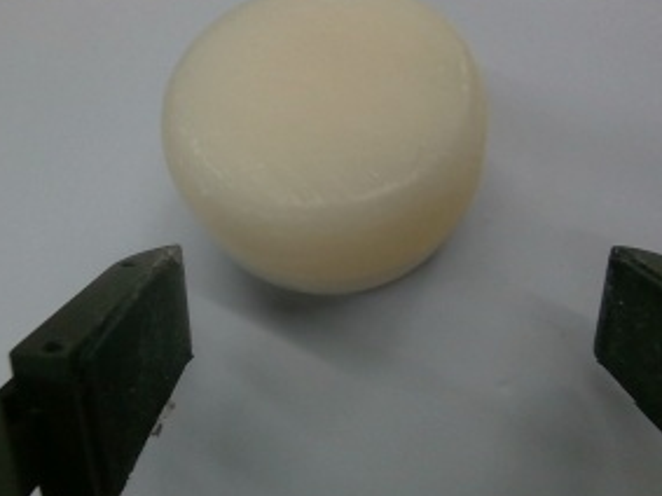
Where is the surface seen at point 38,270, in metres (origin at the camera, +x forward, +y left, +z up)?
(0.128, 0.072, -0.005)

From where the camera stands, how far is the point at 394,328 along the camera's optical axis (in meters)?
0.109

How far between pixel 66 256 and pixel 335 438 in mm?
80

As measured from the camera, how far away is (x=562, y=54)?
134mm

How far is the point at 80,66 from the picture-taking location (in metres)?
0.156

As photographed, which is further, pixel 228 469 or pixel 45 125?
pixel 45 125

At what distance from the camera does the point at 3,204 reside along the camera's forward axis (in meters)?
0.138

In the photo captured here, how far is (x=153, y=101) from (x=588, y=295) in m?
0.124

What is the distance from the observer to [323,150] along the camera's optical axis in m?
0.089

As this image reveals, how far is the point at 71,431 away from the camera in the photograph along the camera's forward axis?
63 mm

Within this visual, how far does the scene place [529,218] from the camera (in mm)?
116

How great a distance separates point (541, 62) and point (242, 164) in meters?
0.092

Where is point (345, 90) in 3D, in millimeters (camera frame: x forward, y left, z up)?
(94, -3, 29)

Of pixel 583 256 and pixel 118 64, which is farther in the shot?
pixel 118 64

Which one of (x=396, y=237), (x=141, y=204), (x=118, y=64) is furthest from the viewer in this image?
(x=118, y=64)

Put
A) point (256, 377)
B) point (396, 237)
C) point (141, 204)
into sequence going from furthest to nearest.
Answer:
point (141, 204)
point (256, 377)
point (396, 237)

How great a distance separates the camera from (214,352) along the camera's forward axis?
0.112 meters

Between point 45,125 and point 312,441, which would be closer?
point 312,441

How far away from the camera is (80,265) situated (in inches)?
4.98

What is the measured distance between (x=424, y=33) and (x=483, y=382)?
0.070 metres

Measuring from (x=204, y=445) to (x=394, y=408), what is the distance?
1.55 inches

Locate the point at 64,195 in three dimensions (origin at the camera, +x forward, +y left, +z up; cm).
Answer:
(13.6, 7.0, 1.4)

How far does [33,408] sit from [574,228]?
107mm
